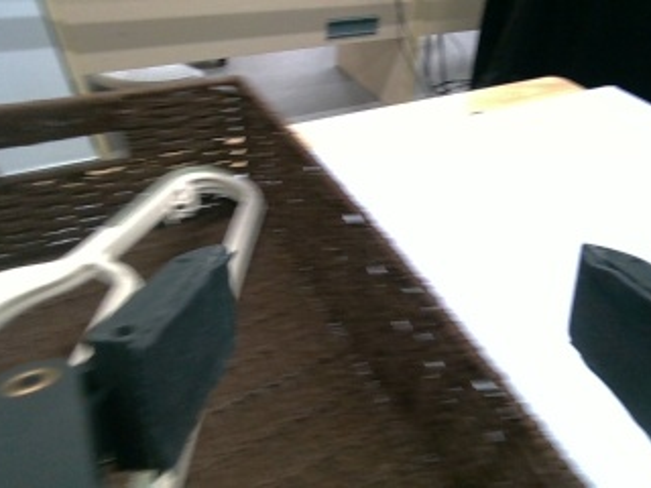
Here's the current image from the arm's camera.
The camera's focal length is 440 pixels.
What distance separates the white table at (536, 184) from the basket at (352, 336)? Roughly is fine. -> roughly 304 millimeters
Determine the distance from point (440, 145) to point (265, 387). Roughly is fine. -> approx 356 millimeters
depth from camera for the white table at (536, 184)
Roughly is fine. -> The depth is 463 millimeters.
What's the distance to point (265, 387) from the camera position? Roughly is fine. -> Approximately 276 millimeters.
